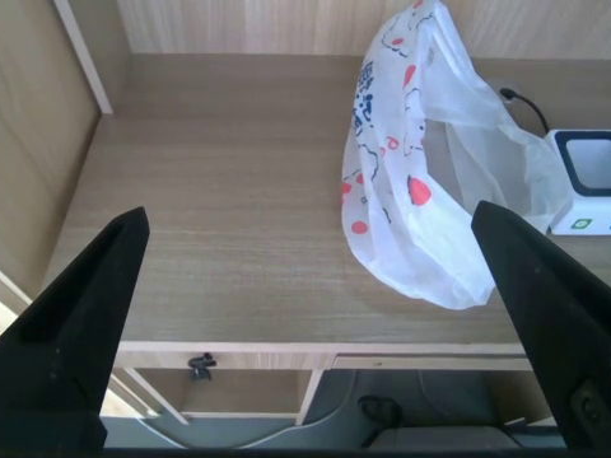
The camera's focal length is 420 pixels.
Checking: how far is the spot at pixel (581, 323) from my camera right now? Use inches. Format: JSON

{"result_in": 3.5}

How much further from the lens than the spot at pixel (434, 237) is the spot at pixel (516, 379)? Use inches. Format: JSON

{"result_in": 23.7}

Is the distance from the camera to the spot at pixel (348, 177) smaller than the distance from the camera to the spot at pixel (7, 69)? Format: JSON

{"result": false}

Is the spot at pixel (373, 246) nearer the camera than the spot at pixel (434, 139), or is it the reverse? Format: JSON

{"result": "spot at pixel (373, 246)"}

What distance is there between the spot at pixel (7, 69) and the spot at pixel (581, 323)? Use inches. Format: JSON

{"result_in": 19.0}

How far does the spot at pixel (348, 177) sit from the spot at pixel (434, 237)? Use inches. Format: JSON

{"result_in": 5.3}

